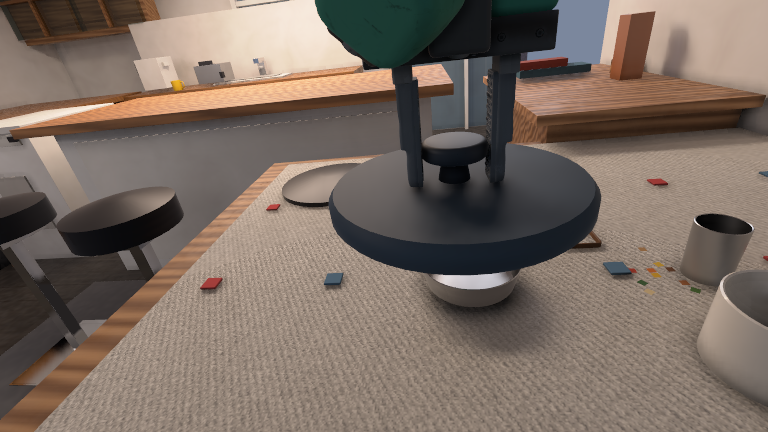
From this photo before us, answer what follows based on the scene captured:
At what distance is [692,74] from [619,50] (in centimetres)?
31.7

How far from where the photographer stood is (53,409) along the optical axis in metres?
0.560

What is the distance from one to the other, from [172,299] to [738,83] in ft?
6.400

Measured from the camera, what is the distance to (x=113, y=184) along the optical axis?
208.1cm

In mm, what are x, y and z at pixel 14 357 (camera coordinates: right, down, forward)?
(-1817, 696, 1731)

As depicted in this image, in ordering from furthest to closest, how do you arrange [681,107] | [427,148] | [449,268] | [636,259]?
[681,107] → [636,259] → [427,148] → [449,268]

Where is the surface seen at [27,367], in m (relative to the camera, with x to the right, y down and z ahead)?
(-1.683, 0.715, 1.661)

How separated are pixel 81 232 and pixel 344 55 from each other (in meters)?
3.506

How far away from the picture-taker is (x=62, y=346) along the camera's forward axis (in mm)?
1756

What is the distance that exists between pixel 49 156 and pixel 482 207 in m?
3.130

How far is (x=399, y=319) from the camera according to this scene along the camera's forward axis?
62.8 cm

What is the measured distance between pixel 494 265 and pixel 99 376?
0.712 m

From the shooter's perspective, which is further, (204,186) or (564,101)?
(204,186)

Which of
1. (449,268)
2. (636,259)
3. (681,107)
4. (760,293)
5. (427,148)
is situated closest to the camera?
(449,268)

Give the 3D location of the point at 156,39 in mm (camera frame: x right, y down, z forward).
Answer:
(-2653, -2058, 4103)

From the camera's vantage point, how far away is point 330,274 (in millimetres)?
758

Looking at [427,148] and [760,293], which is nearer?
[427,148]

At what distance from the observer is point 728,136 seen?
1.230 metres

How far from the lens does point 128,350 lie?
636 mm

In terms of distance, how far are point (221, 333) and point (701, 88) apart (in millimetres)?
1840

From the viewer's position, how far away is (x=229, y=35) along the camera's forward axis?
4.016 metres

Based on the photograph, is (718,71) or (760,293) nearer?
(760,293)

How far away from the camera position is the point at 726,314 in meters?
0.447
